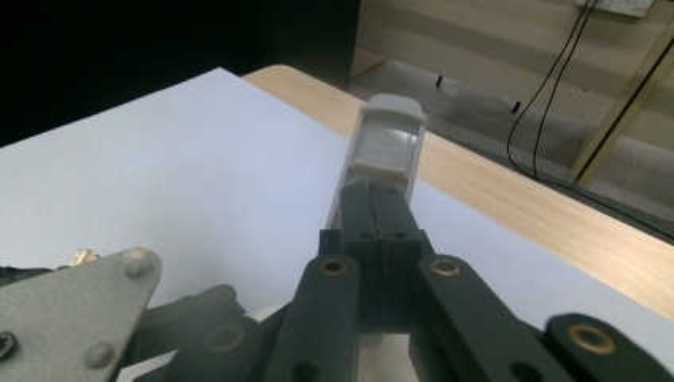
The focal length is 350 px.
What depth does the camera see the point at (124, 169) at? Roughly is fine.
Roughly 32 cm from the viewpoint.

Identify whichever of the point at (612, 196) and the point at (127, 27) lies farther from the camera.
It would be the point at (612, 196).

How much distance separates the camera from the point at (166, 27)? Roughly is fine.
73 cm.

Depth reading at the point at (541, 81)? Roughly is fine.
It's about 119 cm away.

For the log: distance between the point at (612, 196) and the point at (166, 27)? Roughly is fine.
Looks like 152 cm.

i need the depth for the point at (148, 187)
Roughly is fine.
Maybe 30 cm.

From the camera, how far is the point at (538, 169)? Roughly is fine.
It's about 136 cm away.

